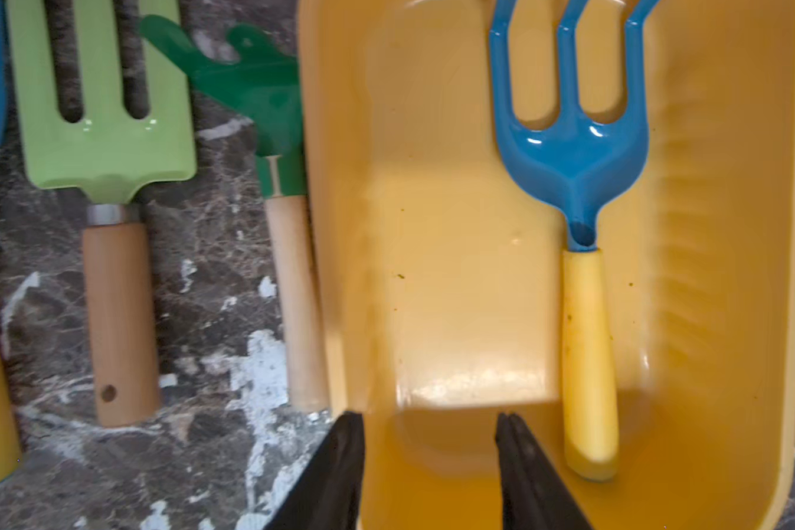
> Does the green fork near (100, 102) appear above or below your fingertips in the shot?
Above.
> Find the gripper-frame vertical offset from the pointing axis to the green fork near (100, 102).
50mm up.
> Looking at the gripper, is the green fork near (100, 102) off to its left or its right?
Left.
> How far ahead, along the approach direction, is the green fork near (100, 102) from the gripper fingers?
108mm.
